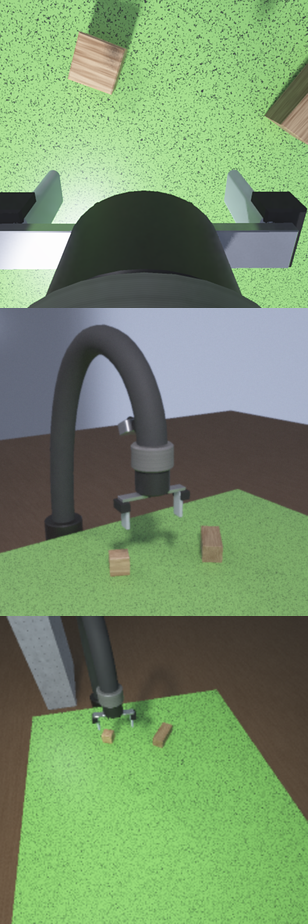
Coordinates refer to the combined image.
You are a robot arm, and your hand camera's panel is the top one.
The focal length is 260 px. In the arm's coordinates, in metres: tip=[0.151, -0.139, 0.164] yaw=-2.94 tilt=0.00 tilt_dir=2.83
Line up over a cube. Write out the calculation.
Cube: pixel (97, 63)
Spot straight below the gripper: (143, 130)
Gap right in the image ≈ -0.037 m
Gap up in the image ≈ 0.067 m
Image right, in the arm's axes = (cos(yaw), sin(yaw)) = (cos(-2.94), sin(-2.94)) = (-0.980, -0.200)
Image up, in the arm's axes = (-sin(yaw), cos(yaw)) = (0.200, -0.980)
Move = gap right · image right + gap up · image up = -0.037 · (-0.980, -0.200) + 0.067 · (0.200, -0.980) = (0.050, -0.058) m
New position = tip + move = (0.151, -0.139) + (0.050, -0.058) = (0.201, -0.197) m
Distance to move = √(0.050² + (-0.058)²) = 0.077 m
Lined up before moving (within 0.02 m)? 0.077 ≥ 0.02, so no
